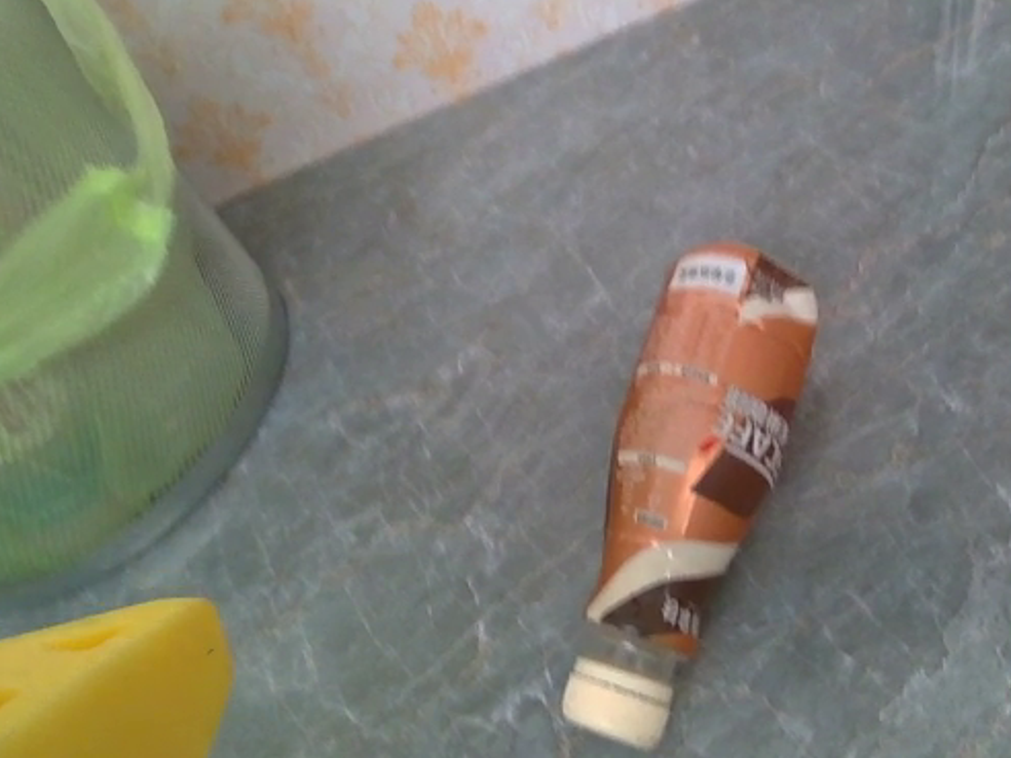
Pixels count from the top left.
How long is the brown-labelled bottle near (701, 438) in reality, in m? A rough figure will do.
0.16 metres
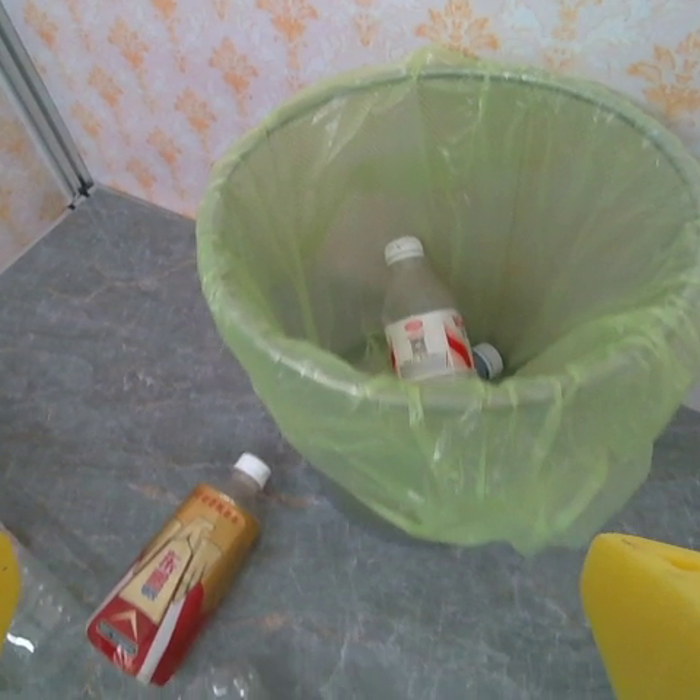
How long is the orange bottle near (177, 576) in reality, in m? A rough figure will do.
0.18 metres
